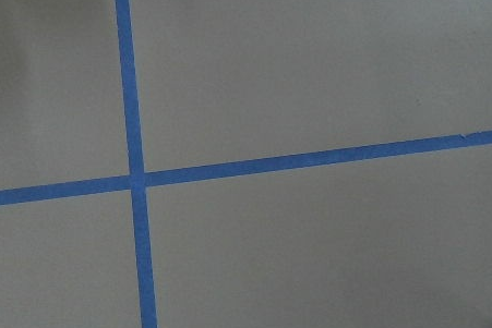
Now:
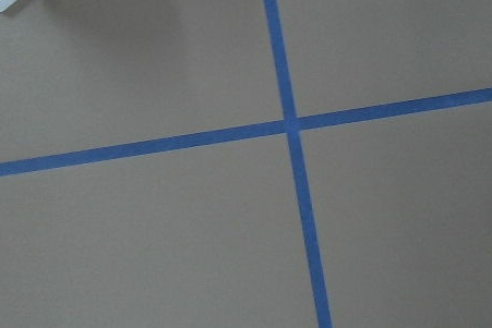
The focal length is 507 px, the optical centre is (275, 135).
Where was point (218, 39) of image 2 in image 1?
[66, 85]
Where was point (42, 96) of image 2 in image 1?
out of view
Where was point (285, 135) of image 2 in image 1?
[129, 192]
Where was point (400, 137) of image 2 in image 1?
[255, 197]
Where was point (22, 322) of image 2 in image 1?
out of view
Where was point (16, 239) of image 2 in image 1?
out of view
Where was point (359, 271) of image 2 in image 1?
out of view
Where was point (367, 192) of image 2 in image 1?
[215, 256]
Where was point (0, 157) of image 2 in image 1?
out of view
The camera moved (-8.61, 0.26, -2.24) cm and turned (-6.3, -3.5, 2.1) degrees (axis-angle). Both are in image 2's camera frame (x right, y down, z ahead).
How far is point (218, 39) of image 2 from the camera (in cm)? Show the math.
Match in image 1: (66, 85)
Lens distortion: small
Without the rotation = (66, 85) rotated by (6.3, 3.5, -2.1) degrees = (96, 37)
Shift in x = 96 - 218 = -122 px
Pixels from centre = 96 - 275 = -179 px
Depth = (focal length * move right - pixels from centre * move ahead) / shift = (507 * (-8.61) - (-179) * (-2.24)) / (-122) = (-4365.27 - 400.96) / (-122) = -4766.23 / (-122) = 39.1 cm
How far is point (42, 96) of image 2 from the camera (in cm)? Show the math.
Match in image 1: out of view, so can't triangulate
Estimated depth ≈ 38.7 cm
